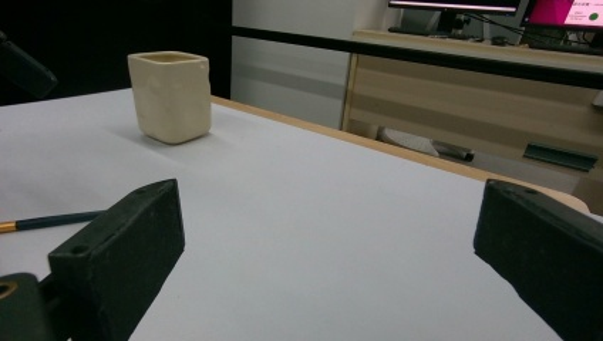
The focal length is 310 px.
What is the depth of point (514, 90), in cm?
118.3
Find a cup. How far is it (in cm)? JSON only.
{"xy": [171, 95], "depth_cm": 37.9}
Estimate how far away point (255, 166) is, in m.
0.38
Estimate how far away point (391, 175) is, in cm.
38.9
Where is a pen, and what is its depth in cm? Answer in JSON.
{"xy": [50, 222], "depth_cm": 25.0}
